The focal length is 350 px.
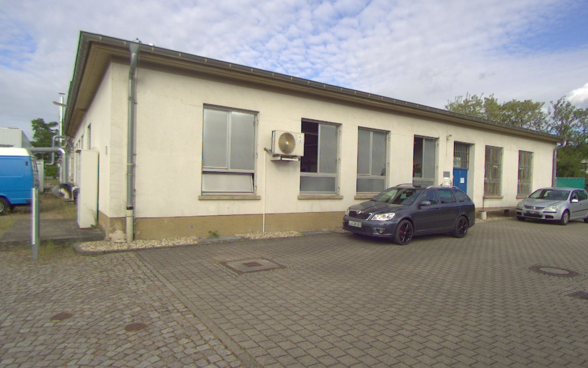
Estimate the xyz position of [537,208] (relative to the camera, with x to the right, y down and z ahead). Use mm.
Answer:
(9941, 980, 14727)

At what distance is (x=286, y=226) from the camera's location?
34.2ft

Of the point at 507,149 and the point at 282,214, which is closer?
the point at 282,214

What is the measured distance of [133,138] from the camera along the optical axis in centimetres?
796

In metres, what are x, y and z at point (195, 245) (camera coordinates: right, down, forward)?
(-2.11, 1.28, 7.54)

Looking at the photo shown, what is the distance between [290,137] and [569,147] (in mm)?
48751

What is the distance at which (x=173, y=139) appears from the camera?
8492mm

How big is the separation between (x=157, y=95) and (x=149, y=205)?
251 cm

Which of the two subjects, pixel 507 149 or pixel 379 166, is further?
pixel 507 149

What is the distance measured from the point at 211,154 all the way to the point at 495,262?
6868 mm

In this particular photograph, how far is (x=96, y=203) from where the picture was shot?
9.49 metres

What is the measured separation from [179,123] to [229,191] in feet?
7.01

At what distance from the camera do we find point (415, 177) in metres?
14.0

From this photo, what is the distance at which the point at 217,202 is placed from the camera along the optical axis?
918cm

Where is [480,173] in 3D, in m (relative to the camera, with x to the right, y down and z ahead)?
(8.49, -0.43, 16.38)

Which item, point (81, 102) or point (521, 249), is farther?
point (81, 102)

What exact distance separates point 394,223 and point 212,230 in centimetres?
461

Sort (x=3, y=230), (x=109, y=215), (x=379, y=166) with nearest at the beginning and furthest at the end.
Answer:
(x=109, y=215) → (x=3, y=230) → (x=379, y=166)

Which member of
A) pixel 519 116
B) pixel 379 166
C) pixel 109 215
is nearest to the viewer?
pixel 109 215

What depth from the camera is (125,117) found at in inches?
305

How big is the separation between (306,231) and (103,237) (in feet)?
16.6

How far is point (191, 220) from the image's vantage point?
28.6 feet

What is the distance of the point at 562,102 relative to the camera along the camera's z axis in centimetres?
4392
